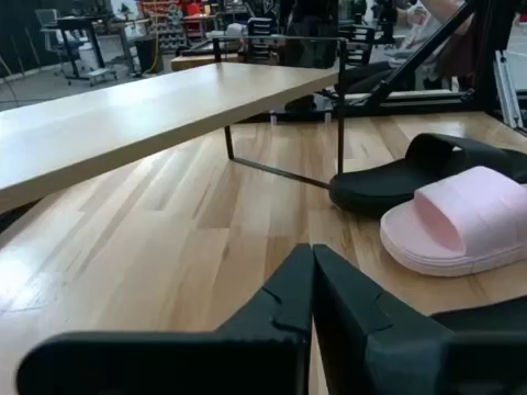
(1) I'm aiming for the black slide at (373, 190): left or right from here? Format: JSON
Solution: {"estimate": "right"}
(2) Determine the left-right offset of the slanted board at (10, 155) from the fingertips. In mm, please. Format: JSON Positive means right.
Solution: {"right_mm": -181}
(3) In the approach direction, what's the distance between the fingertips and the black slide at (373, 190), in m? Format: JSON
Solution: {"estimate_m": 0.274}
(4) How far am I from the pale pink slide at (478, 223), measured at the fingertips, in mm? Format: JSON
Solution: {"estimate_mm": 241}
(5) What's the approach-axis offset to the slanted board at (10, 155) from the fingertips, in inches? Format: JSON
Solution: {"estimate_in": 4.6}
